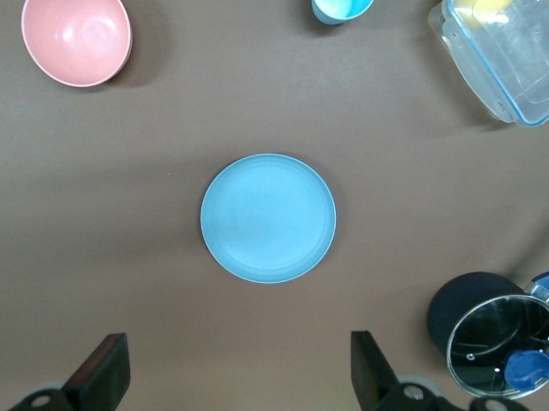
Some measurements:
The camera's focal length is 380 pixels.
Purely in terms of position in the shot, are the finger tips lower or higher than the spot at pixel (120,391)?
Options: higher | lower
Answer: higher
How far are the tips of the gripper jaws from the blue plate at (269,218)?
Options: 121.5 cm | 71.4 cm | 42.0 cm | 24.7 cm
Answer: 42.0 cm
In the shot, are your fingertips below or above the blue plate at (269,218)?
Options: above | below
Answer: below
